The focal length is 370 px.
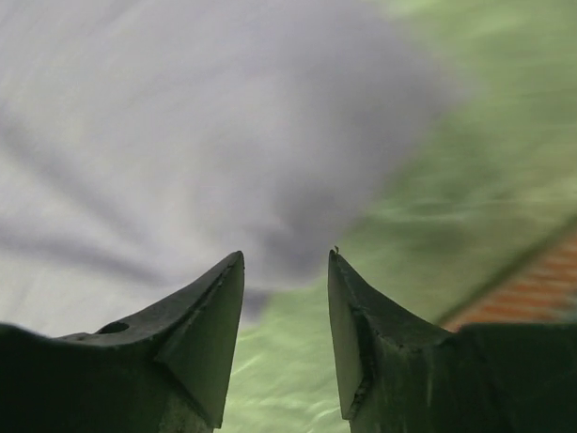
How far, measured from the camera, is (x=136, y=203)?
0.570 feet

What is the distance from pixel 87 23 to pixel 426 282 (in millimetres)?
215

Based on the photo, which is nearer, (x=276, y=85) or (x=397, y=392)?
(x=397, y=392)

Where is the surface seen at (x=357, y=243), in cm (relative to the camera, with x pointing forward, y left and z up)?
(20.4, -3.8, -1.5)

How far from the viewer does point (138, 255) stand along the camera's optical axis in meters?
0.19

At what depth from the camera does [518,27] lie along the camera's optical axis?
15.0 cm

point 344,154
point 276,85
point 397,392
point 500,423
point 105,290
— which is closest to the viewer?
point 500,423

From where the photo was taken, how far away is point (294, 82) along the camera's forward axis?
6.00 inches

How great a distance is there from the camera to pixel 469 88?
16.3 cm

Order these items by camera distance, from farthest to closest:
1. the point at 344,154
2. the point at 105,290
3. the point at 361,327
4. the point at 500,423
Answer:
the point at 105,290
the point at 344,154
the point at 361,327
the point at 500,423

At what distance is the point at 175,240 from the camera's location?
0.19 meters

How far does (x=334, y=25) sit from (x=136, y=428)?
0.14 metres

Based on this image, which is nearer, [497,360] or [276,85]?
[497,360]

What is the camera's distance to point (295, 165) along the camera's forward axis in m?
0.17

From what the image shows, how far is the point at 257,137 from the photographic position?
0.536 ft

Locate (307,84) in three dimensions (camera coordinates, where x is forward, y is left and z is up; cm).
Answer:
(15.3, -0.8, 5.5)

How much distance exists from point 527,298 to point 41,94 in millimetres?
252

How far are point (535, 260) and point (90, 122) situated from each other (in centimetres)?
24.5

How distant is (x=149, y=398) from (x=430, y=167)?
0.16 meters

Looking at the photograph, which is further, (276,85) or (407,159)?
(407,159)

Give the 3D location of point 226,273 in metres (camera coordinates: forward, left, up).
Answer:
(0.120, 0.020, -0.018)

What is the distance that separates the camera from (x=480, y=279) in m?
0.23

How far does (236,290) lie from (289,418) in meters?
0.21
